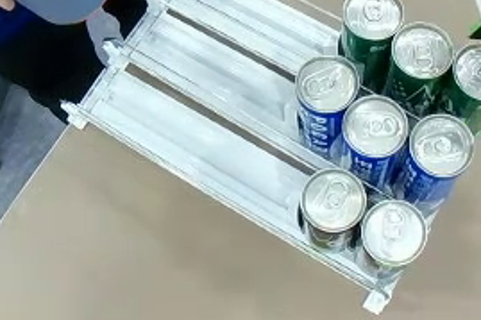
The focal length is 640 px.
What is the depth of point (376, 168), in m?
0.513
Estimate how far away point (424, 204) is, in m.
0.564
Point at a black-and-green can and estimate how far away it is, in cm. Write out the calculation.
Position in the image: (372, 8)
Endpoints: (342, 29), (390, 43)
Size in the image = sqrt((390 - 342)^2 + (43 - 29)^2) = 50 px
Real size: about 4.2 cm
Depth = focal length * real size / size in the image = 640 * 4.2 / 50 = 53.8 cm
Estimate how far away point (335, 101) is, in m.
0.506
